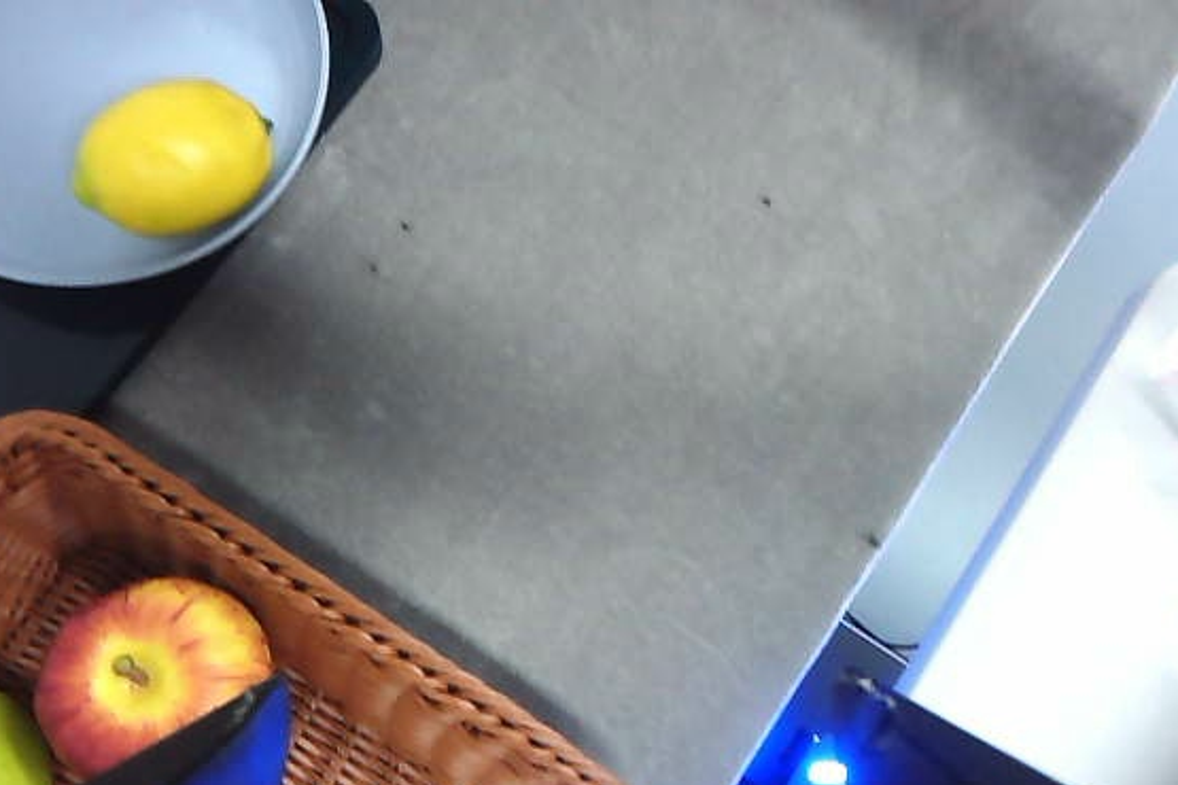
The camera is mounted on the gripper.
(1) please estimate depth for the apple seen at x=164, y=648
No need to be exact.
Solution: 32 centimeters.
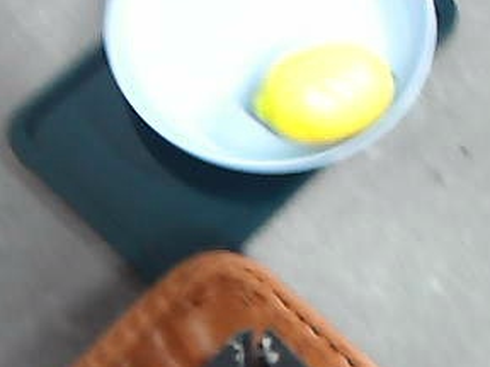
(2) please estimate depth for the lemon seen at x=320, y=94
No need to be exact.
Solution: 43 centimeters.
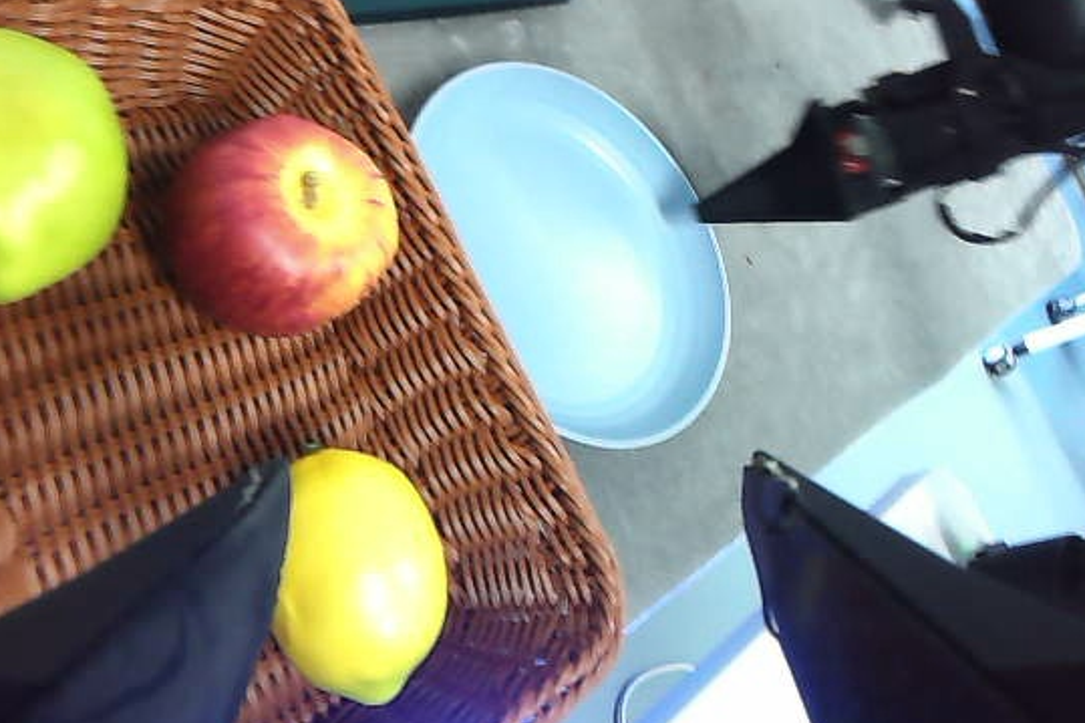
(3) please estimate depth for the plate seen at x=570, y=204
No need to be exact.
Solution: 48 centimeters.
